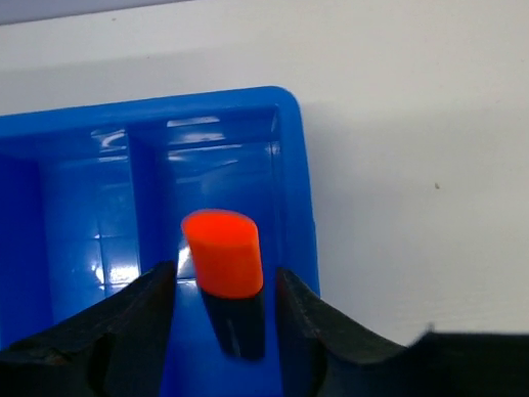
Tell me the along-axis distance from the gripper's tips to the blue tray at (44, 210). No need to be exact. Around 101 mm forward.
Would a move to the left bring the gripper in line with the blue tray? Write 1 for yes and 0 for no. 1
